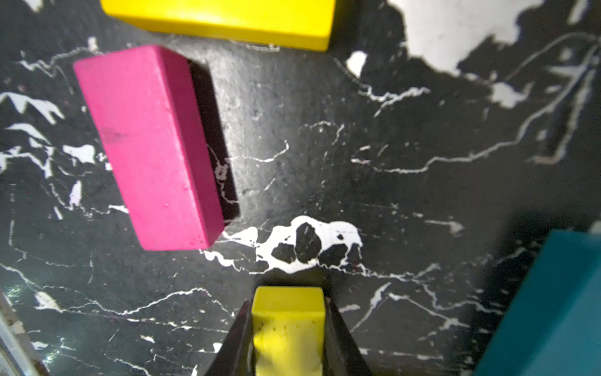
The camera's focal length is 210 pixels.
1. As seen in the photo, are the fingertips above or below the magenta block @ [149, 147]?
below
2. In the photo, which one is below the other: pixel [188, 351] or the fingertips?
pixel [188, 351]
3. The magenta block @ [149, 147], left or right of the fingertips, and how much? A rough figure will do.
4 centimeters left
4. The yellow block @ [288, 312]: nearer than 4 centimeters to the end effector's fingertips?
yep
